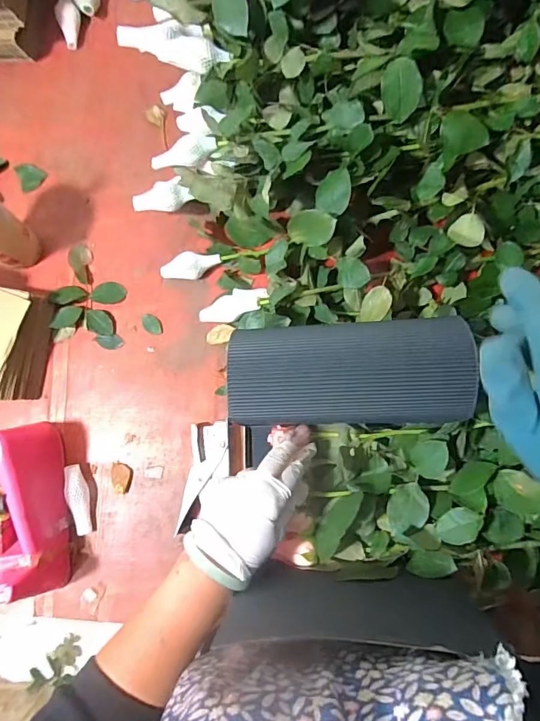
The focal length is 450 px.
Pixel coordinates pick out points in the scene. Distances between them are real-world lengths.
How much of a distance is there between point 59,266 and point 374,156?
17.45 inches

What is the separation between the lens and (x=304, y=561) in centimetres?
45.9

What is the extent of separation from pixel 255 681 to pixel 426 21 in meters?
0.631

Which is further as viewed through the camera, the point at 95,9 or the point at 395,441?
the point at 95,9

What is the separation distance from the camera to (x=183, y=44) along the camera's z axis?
0.552 meters

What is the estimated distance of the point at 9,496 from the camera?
50.1cm

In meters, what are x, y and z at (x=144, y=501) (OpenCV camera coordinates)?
(-0.162, 0.182, 0.573)

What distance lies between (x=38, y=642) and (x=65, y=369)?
1.005 m

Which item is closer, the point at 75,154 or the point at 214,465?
the point at 214,465

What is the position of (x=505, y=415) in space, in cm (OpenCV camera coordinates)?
(16.2, 3.8, 30.7)

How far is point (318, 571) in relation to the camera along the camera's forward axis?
46.9 cm

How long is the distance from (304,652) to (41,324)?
1.625 feet

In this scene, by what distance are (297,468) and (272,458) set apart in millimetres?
29

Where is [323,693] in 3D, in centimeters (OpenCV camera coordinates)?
(3.4, 21.0, 27.8)

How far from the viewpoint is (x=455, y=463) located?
19.10 inches

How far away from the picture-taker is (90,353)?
611 millimetres

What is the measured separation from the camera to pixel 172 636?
1.221ft

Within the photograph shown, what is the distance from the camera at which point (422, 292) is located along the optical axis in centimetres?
57.9

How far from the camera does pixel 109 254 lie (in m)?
0.630

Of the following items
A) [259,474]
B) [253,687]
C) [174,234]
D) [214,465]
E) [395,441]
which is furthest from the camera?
[174,234]

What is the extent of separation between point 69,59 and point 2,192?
230 millimetres

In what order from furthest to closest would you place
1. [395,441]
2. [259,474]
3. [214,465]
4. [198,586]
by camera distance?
[214,465]
[395,441]
[259,474]
[198,586]
